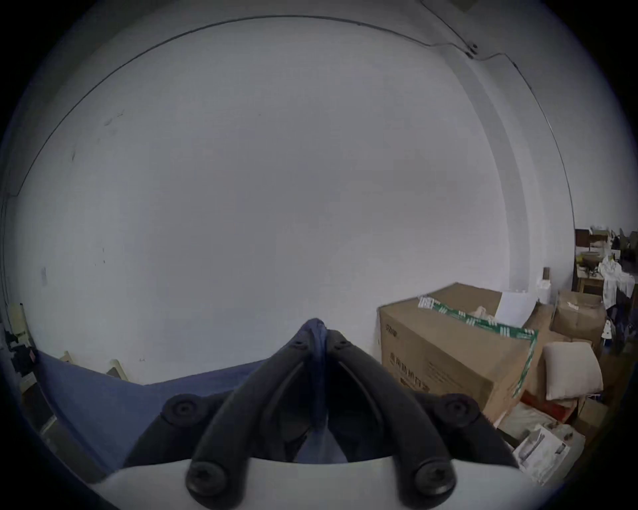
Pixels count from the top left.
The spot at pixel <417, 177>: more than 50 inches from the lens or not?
no

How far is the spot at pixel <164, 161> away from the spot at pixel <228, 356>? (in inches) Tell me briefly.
roughly 36.2 inches

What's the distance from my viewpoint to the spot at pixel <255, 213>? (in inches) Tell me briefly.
Roughly 27.2 inches.

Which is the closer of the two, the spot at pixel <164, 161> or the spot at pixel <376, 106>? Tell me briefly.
The spot at pixel <164, 161>, it seems.

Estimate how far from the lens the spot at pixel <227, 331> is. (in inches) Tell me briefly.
The depth is 27.2 inches.

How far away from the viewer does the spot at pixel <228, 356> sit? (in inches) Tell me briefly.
Around 27.3 inches.

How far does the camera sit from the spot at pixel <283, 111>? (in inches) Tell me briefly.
About 26.4 inches.

